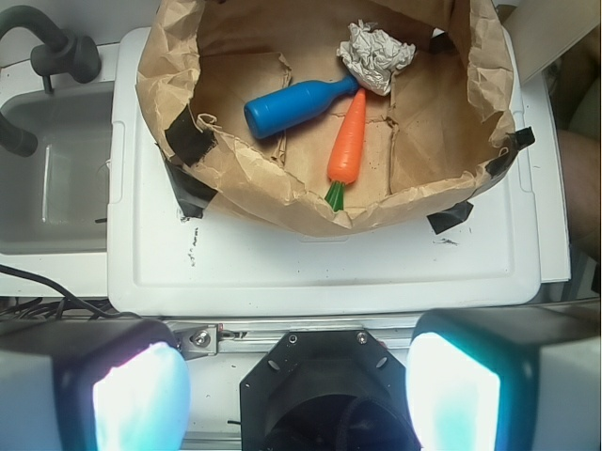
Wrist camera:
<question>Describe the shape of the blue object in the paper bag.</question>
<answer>It is shaped like a bottle, with a cylindrical body that tapers to a narrow neck.</answer>
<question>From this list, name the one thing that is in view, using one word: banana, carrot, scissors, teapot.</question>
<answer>Carrot</answer>
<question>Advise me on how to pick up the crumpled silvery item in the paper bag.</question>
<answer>Grip it gently so that it doesn't get crushed or torn.</answer>
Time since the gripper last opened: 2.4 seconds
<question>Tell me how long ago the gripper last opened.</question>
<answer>The gripper last opened 2.4 seconds ago.</answer>
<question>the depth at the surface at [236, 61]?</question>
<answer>About 29.9 cm.</answer>
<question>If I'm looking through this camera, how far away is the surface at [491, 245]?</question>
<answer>Somewhere near 28.1 cm.</answer>
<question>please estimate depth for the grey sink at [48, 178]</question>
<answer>I'd say 34.6 cm.</answer>
